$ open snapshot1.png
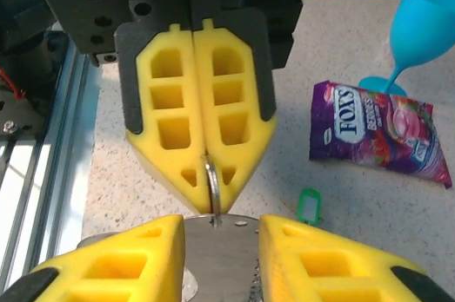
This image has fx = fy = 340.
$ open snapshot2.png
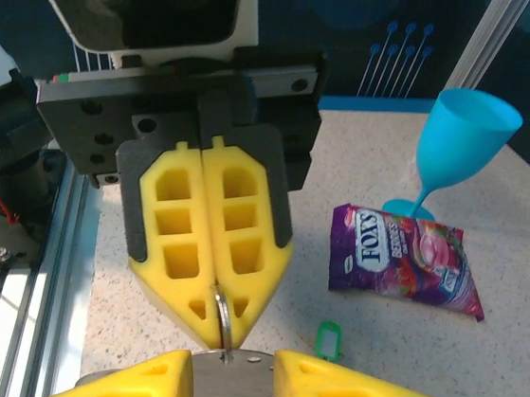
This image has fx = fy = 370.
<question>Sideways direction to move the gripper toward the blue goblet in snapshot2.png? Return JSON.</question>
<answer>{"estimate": "right"}</answer>
